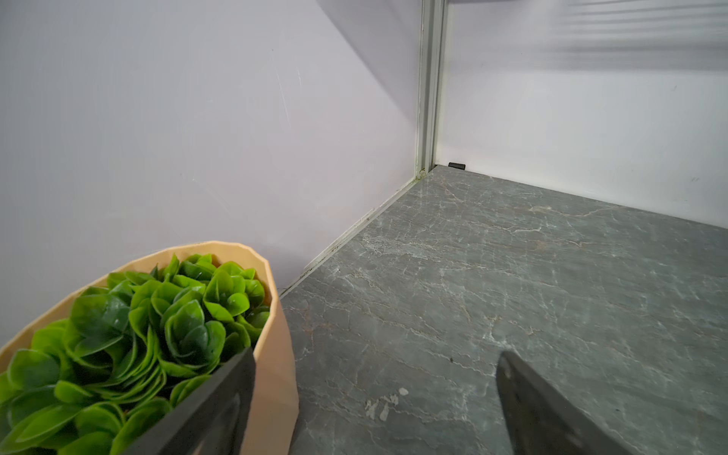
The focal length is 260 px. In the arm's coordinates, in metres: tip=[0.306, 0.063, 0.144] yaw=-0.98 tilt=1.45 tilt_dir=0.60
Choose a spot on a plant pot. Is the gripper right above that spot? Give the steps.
Plant pot: pixel (274, 406)
Going straight down, the gripper lands: below the picture
Offset right in the picture ≈ -0.056 m
Offset up in the picture ≈ 0.019 m
Picture right, in the arm's axes = (cos(yaw), sin(yaw)) = (cos(-0.98), sin(-0.98)) = (0.557, -0.830)
Picture up, in the arm's axes = (-sin(yaw), cos(yaw)) = (0.830, 0.557)
Move = offset right · picture right + offset up · picture up = -0.056 · (0.557, -0.830) + 0.019 · (0.830, 0.557) = (-0.015, 0.057) m
New position = tip + move = (0.306, 0.063) + (-0.015, 0.057) = (0.291, 0.120) m
Distance to move = √((-0.015)² + 0.057²) = 0.059 m
Lined up (within 0.02 m)? 0.059 ≥ 0.02, so no
